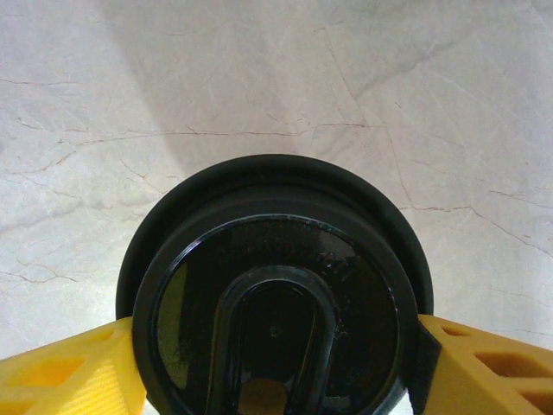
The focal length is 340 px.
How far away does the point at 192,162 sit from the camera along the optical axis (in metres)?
0.195

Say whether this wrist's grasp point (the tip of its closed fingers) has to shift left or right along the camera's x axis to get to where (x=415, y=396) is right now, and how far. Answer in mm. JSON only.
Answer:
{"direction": "right", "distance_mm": 34}

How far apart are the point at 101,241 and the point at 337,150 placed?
14.9cm

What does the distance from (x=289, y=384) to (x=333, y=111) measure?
0.495 feet

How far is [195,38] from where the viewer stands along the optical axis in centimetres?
18.6

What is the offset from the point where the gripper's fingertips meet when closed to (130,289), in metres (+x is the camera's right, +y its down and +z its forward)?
(-0.041, -0.013, 0.001)

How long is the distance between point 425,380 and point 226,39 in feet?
0.597

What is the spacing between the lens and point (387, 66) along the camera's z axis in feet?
0.628

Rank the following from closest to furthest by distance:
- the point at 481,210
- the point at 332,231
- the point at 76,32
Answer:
the point at 332,231 → the point at 76,32 → the point at 481,210

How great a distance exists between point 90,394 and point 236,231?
4.2 cm

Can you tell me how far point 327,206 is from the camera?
0.257 ft

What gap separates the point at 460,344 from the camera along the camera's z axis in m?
0.072

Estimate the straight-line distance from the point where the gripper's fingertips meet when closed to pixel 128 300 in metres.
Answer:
0.043

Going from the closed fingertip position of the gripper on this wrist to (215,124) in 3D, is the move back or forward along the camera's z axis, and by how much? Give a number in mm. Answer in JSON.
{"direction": "forward", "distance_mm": 100}

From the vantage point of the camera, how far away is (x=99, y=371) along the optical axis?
0.215 feet

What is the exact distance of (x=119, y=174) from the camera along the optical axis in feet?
0.638

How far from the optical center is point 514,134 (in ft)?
0.655

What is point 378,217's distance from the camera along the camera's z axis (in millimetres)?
90

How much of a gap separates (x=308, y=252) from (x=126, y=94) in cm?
15.9

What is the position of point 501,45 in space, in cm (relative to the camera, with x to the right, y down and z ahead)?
(13.1, -9.3, 19.2)

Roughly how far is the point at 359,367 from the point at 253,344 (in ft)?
0.089

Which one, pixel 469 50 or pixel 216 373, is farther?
pixel 469 50

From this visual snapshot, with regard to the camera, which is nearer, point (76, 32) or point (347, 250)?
point (347, 250)

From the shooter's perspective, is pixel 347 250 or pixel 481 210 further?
pixel 481 210

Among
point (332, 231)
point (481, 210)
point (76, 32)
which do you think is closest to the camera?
point (332, 231)

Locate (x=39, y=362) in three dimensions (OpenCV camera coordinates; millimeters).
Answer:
(-48, 32, 69)

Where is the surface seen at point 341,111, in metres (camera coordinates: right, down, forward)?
(0.040, -0.055, 0.194)
